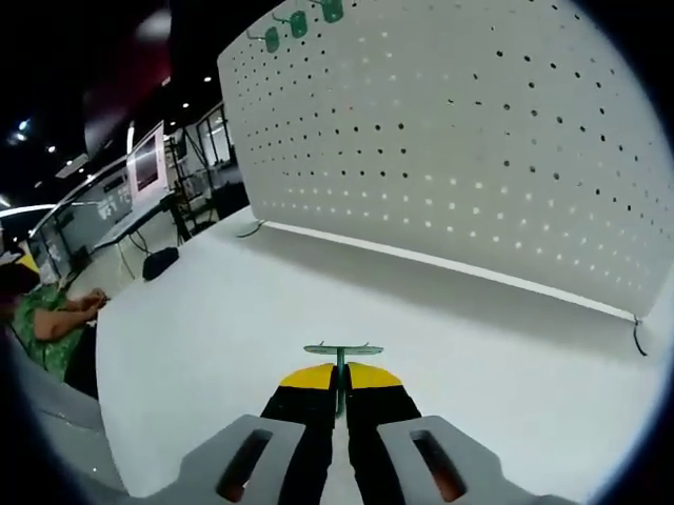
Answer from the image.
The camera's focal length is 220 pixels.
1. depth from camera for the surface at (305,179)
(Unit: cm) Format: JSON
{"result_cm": 29.2}
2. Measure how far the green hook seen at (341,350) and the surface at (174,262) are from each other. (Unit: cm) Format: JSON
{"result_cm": 42.7}
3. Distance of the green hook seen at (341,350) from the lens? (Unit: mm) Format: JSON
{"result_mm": 119}
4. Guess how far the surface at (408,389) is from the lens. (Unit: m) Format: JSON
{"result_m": 0.135}
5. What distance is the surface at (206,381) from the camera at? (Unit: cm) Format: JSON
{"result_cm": 15.4}
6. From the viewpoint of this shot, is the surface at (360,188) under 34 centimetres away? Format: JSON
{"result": true}
